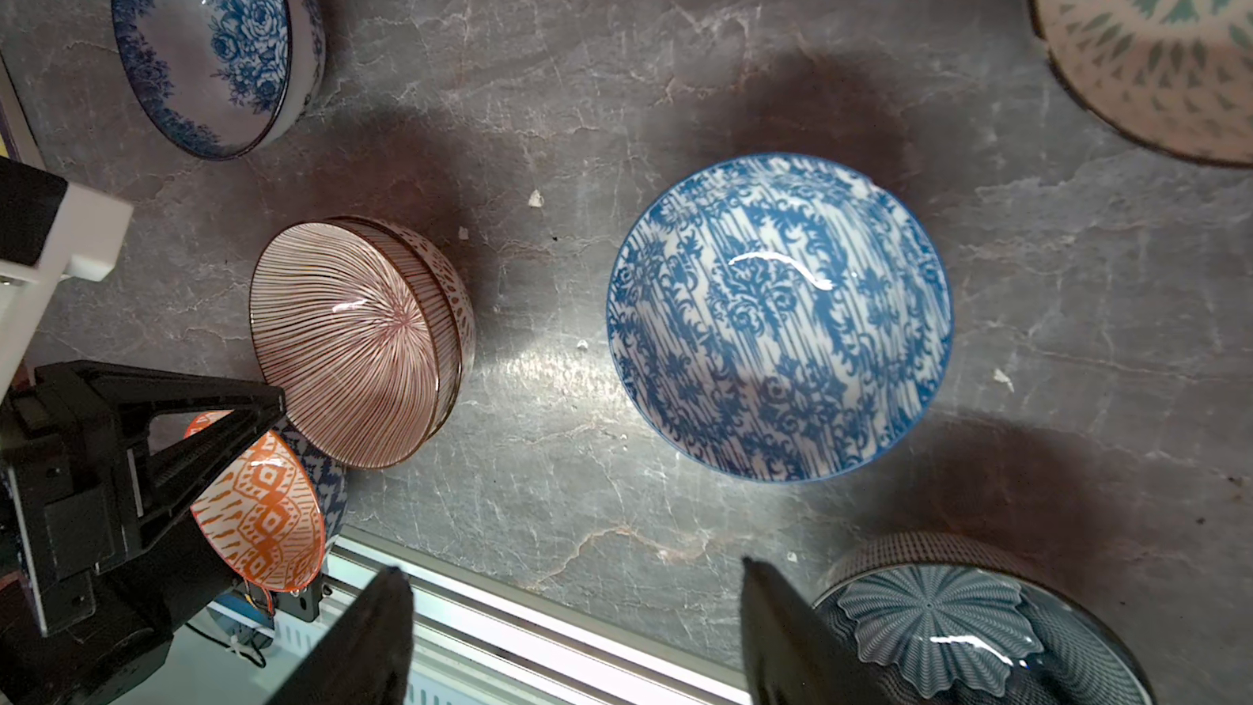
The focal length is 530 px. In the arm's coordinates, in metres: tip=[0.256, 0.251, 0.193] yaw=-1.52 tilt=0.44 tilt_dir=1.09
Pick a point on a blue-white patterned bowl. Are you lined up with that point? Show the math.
Blue-white patterned bowl: pixel (780, 295)
Where the gripper would land: (707, 325)
Gap right in the image ≈ 0.031 m
Gap up in the image ≈ 0.014 m
Image right, in the arm's axes = (cos(yaw), sin(yaw)) = (cos(-1.52), sin(-1.52)) = (0.051, -0.999)
Image up, in the arm's axes = (-sin(yaw), cos(yaw)) = (0.999, 0.051)
Move = gap right · image right + gap up · image up = 0.031 · (0.051, -0.999) + 0.014 · (0.999, 0.051) = (0.016, -0.030) m
Target = tip + move = (0.256, 0.251) + (0.016, -0.030) = (0.272, 0.221) m
Distance to move = √(0.016² + (-0.030)²) = 0.034 m
Lined up (within 0.02 m)? 0.034 ≥ 0.02, so no
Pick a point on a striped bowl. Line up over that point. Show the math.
Striped bowl: pixel (353, 318)
Where the gripper would land: (707, 325)
Gap right in the image ≈ -0.187 m
Gap up in the image ≈ -0.013 m
Image right, in the arm's axes = (cos(yaw), sin(yaw)) = (cos(-1.52), sin(-1.52)) = (0.051, -0.999)
Image up, in the arm's axes = (-sin(yaw), cos(yaw)) = (0.999, 0.051)
Move = gap right · image right + gap up · image up = -0.187 · (0.051, -0.999) + (-0.013) · (0.999, 0.051) = (-0.023, 0.186) m
Target = tip + move = (0.256, 0.251) + (-0.023, 0.186) = (0.233, 0.437) m
Distance to move = √((-0.023)² + 0.186²) = 0.187 m
Lined up to begin with (within 0.02 m)? 0.187 ≥ 0.02, so no
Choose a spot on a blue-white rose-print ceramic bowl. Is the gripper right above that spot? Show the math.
Blue-white rose-print ceramic bowl: pixel (216, 5)
Where the gripper would land: (707, 325)
Gap right in the image ≈ -0.274 m
Gap up in the image ≈ 0.144 m
Image right, in the arm's axes = (cos(yaw), sin(yaw)) = (cos(-1.52), sin(-1.52)) = (0.051, -0.999)
Image up, in the arm's axes = (-sin(yaw), cos(yaw)) = (0.999, 0.051)
Move = gap right · image right + gap up · image up = -0.274 · (0.051, -0.999) + 0.144 · (0.999, 0.051) = (0.130, 0.281) m
Target = tip + move = (0.256, 0.251) + (0.130, 0.281) = (0.386, 0.532) m
Distance to move = √(0.130² + 0.281²) = 0.310 m
Lined up (within 0.02 m)? 0.310 ≥ 0.02, so no
